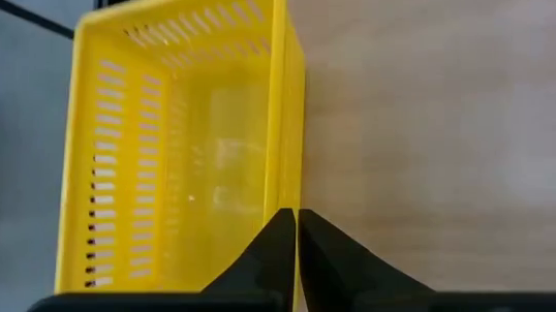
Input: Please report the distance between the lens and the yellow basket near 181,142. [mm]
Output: 224
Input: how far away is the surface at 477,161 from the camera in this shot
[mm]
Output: 150
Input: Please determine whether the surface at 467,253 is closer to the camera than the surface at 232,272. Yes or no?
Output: no
